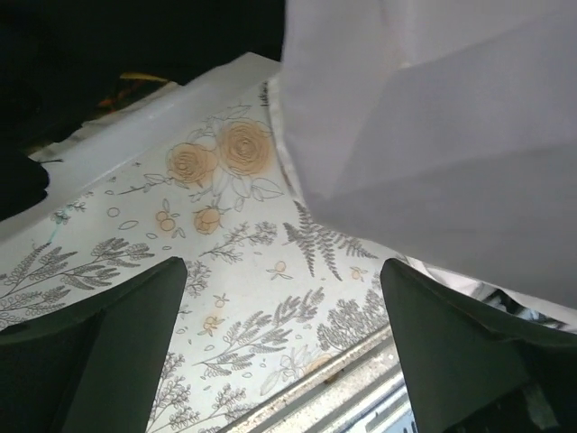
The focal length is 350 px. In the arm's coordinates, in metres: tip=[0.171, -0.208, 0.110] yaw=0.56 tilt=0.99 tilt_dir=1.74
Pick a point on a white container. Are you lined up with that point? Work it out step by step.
White container: pixel (136, 127)
Where the gripper would land, going straight down: (208, 250)
Gap right in the image ≈ -0.046 m
Gap up in the image ≈ 0.076 m
Image right, in the arm's axes = (cos(yaw), sin(yaw)) = (cos(0.56), sin(0.56)) = (0.847, 0.531)
Image up, in the arm's axes = (-sin(yaw), cos(yaw)) = (-0.531, 0.847)
Move = gap right * image right + gap up * image up = -0.046 * (0.847, 0.531) + 0.076 * (-0.531, 0.847) = (-0.079, 0.040) m
Target = tip + move = (0.171, -0.208) + (-0.079, 0.040) = (0.092, -0.168) m
Distance to move = sqrt((-0.079)^2 + 0.040^2) = 0.089 m
Lined up (within 0.02 m)? 0.089 >= 0.02, so no
